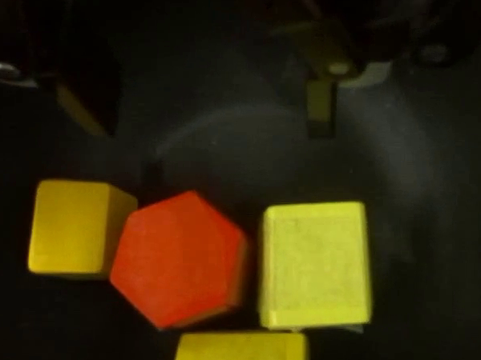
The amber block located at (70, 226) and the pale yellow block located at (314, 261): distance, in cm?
7.2 cm
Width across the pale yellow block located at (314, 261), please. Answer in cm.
3.1 cm
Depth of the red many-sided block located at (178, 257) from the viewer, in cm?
16.9 cm
